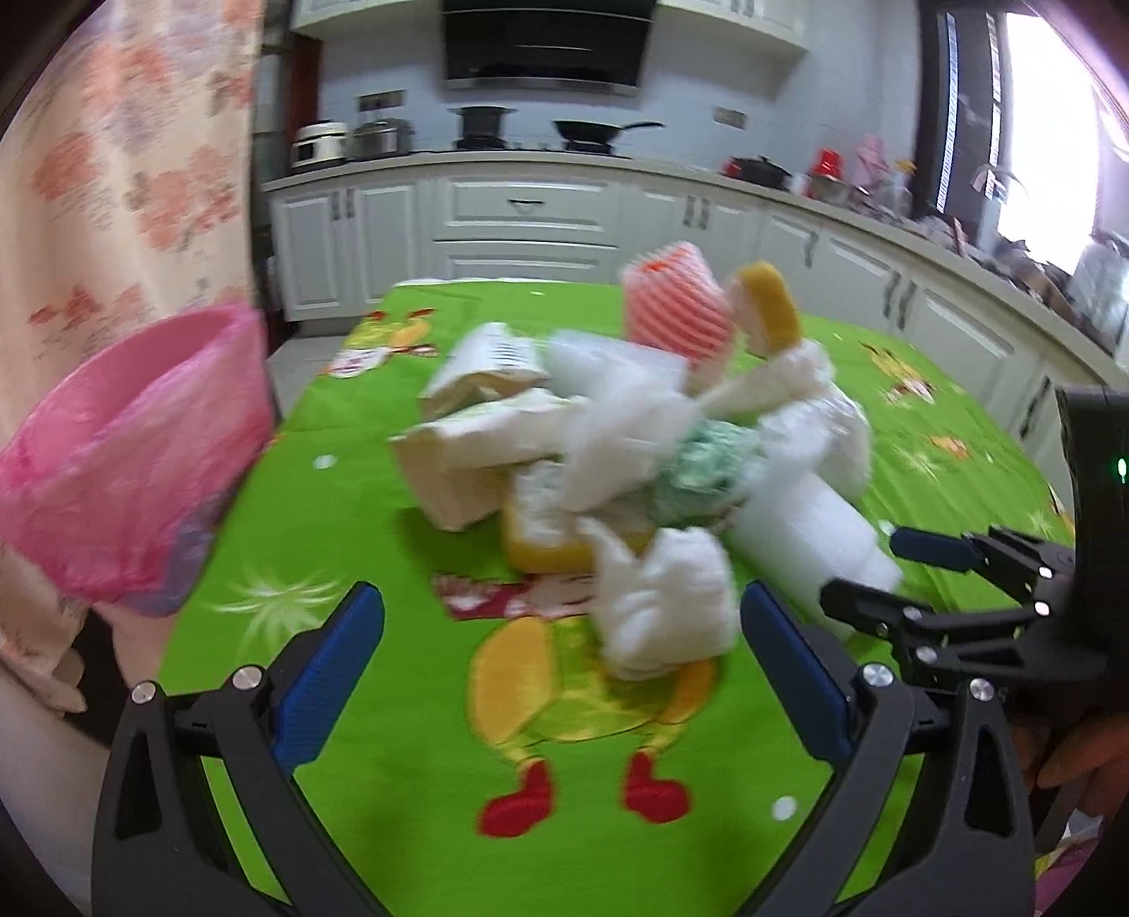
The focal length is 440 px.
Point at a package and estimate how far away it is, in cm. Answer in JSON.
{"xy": [492, 364], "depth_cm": 23.9}
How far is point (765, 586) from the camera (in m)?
0.101
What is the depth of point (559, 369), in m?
0.246
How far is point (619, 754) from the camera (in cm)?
13.1
